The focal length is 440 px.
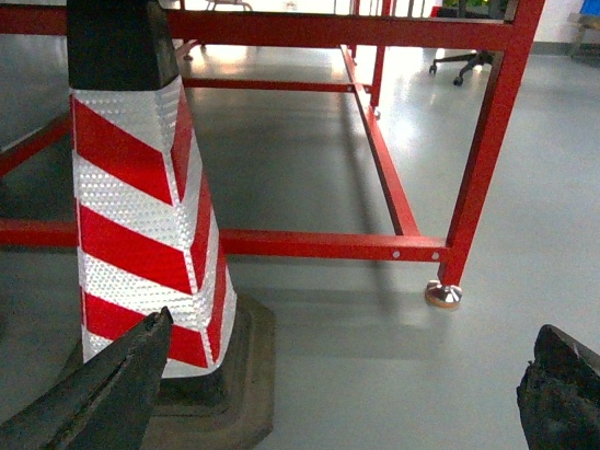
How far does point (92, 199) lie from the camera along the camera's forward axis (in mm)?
523

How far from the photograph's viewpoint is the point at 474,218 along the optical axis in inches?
33.10

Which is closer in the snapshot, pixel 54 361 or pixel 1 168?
pixel 54 361

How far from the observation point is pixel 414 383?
0.77 meters

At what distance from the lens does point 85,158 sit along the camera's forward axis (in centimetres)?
50.3

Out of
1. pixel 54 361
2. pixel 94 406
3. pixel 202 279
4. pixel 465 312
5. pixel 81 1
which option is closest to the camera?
pixel 94 406

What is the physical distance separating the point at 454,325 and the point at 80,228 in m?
0.72

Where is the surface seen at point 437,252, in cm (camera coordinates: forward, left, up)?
(88.7, -27.7, -5.5)

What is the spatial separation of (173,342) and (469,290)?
2.214 ft

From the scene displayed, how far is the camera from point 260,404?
2.270 feet

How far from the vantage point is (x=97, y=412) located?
0.07 metres

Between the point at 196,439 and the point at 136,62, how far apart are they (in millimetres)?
518

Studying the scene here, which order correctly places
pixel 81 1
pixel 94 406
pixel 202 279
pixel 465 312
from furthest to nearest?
1. pixel 465 312
2. pixel 202 279
3. pixel 81 1
4. pixel 94 406

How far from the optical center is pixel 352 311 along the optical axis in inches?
36.43

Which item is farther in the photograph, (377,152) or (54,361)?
(377,152)

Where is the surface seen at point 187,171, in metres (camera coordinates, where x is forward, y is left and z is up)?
(0.558, 0.143, 0.069)

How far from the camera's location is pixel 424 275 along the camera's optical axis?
1035 mm

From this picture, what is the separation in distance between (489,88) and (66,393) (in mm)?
782

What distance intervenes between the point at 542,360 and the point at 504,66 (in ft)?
2.31

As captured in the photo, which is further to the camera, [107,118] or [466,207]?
[466,207]

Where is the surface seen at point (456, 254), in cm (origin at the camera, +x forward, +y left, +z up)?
(88.9, -31.6, -6.0)

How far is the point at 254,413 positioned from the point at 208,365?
11.6 cm

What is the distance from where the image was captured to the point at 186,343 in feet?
2.03
